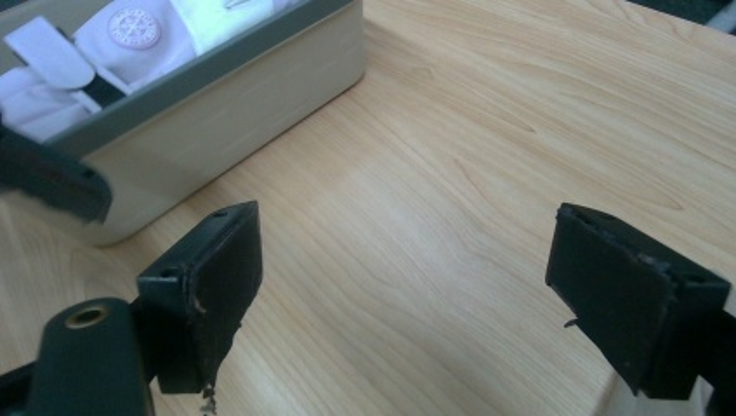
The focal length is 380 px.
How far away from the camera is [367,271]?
0.22 metres

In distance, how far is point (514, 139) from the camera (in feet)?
0.87

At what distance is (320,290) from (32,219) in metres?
0.22

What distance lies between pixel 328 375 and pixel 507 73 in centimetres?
25.8

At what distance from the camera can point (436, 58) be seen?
319 mm

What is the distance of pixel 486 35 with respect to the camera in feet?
1.08

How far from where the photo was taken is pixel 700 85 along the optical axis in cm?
27.6

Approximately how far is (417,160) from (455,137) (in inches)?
1.34

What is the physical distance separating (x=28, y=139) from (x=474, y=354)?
207mm

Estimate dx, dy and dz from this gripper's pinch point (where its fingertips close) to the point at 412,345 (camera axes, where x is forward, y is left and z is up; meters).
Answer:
(0.083, -0.015, -0.065)

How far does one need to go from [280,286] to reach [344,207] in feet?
0.21

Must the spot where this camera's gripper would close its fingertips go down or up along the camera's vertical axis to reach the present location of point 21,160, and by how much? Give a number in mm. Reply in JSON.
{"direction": "up", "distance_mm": 23}

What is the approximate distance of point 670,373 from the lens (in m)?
0.07

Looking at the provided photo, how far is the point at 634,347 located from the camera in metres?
0.07

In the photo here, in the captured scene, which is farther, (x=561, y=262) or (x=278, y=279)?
(x=278, y=279)

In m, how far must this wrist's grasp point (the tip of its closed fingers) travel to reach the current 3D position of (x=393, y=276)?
0.11

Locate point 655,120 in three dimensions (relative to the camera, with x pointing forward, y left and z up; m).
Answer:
(0.262, -0.202, 0.061)

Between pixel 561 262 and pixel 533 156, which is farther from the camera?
pixel 533 156

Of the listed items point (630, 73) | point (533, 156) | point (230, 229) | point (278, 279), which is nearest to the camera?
point (230, 229)

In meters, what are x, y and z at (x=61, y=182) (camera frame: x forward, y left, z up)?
(0.134, 0.109, 0.009)

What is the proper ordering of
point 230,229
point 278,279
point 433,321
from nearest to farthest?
point 230,229 → point 433,321 → point 278,279

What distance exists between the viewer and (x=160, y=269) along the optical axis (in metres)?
0.06

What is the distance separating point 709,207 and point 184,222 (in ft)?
1.07

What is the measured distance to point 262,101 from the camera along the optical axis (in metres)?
0.25

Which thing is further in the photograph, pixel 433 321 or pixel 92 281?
pixel 92 281

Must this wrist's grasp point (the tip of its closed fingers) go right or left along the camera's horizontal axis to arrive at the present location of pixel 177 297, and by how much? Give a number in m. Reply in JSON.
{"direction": "left", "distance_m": 0.040}

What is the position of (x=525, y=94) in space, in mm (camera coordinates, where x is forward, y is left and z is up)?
(287, -121, 87)
